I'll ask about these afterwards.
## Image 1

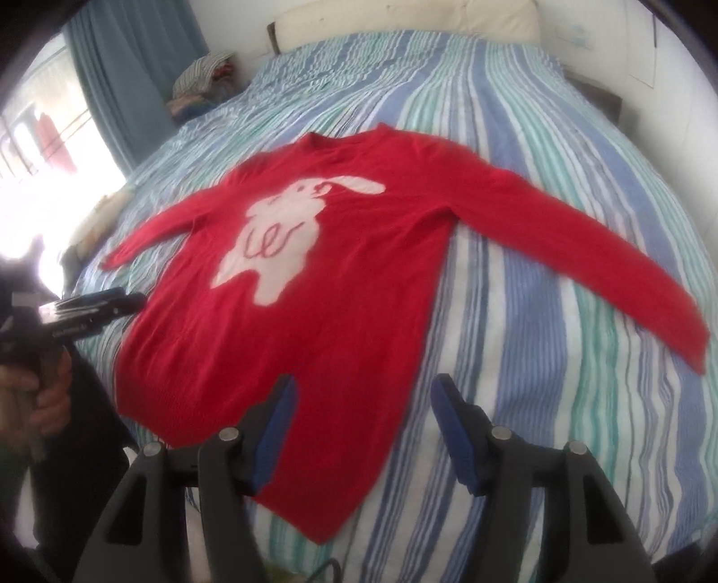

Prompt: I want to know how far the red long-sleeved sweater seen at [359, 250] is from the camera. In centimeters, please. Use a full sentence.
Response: The red long-sleeved sweater seen at [359, 250] is at a depth of 25.4 centimetres.

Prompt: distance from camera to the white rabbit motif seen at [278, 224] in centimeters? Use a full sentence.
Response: Looking through the camera, the white rabbit motif seen at [278, 224] is about 30.7 centimetres away.

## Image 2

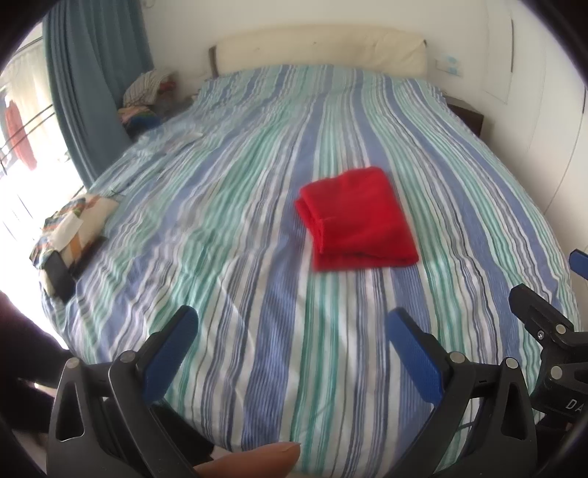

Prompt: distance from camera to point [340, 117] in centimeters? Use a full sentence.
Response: The distance between the camera and point [340, 117] comes out to 85.6 centimetres.

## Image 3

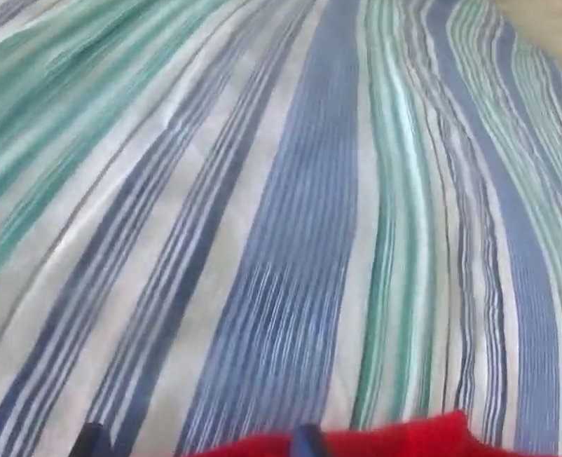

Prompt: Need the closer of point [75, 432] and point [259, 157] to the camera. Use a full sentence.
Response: Between point [259, 157] and point [75, 432], the nearer to the camera turns out to be point [75, 432].

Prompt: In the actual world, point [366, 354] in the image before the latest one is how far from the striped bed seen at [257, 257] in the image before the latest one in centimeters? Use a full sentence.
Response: The real-world distance between point [366, 354] in the image before the latest one and the striped bed seen at [257, 257] in the image before the latest one is approximately 24.4 centimetres.

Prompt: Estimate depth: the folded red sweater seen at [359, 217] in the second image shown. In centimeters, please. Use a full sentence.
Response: The image puts the folded red sweater seen at [359, 217] in the second image shown at a depth of 40.0 centimetres.

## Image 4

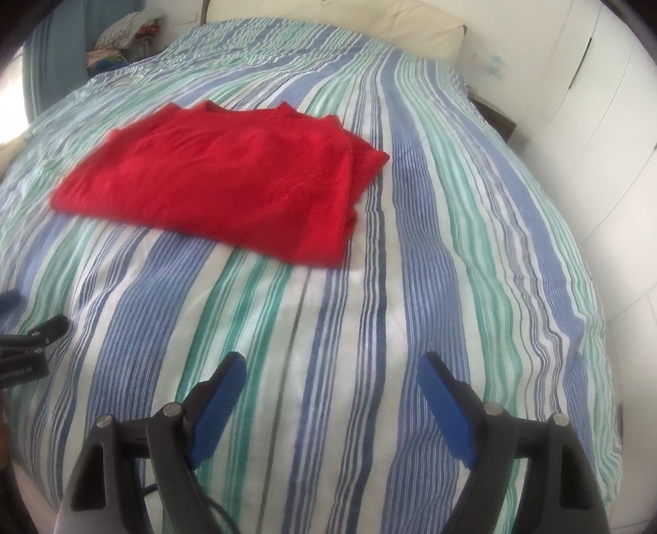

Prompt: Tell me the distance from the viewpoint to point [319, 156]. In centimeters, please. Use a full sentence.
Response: The estimated depth of point [319, 156] from the camera is 25.9 centimetres.

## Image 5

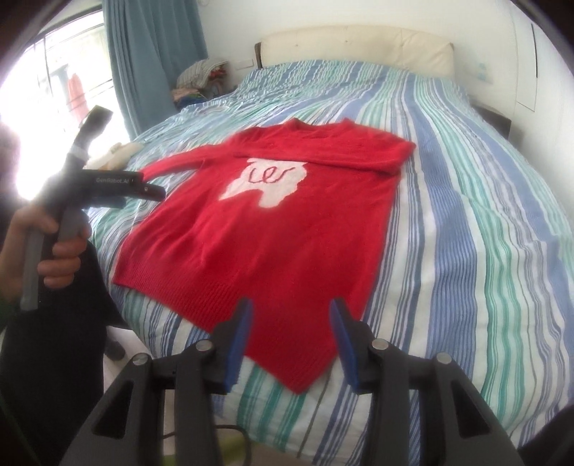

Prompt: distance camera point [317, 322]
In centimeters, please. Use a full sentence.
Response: The range from the camera to point [317, 322] is 17.3 centimetres.

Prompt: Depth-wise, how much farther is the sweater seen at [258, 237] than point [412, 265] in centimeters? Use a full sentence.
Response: The range offset of the sweater seen at [258, 237] beyond point [412, 265] is 4.8 centimetres.

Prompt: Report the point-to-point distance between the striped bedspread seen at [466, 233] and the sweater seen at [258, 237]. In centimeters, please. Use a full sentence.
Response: The actual distance between the striped bedspread seen at [466, 233] and the sweater seen at [258, 237] is close to 24.5 centimetres.

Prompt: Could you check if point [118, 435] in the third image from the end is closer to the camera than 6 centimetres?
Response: no

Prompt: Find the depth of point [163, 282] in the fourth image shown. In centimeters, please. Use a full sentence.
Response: Point [163, 282] in the fourth image shown appears at a camera distance of 16.3 centimetres.

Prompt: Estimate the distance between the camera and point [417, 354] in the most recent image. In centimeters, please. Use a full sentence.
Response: Seen from the camera, point [417, 354] in the most recent image lies at a depth of 13.9 centimetres.

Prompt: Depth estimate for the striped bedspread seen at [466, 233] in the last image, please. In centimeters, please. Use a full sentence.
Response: The striped bedspread seen at [466, 233] in the last image sits 19.9 centimetres from the camera.

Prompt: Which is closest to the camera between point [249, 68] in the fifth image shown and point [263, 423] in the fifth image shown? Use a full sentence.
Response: Looking at point [249, 68] in the fifth image shown and point [263, 423] in the fifth image shown, what sits nearer the lens is point [263, 423] in the fifth image shown.

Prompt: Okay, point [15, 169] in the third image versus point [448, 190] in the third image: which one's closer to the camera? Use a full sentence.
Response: In the comparison between point [15, 169] in the third image and point [448, 190] in the third image, the closer to the camera is point [15, 169] in the third image.

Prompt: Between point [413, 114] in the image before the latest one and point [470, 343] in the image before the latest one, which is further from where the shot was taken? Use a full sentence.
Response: Of point [470, 343] in the image before the latest one and point [413, 114] in the image before the latest one, the one farther from the camera is point [413, 114] in the image before the latest one.

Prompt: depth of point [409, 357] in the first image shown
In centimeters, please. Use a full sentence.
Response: The distance between the lens and point [409, 357] in the first image shown is 19.1 centimetres.

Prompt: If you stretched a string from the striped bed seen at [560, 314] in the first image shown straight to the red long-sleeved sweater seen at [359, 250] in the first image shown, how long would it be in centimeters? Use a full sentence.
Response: From the striped bed seen at [560, 314] in the first image shown to the red long-sleeved sweater seen at [359, 250] in the first image shown it is 18.8 centimetres.

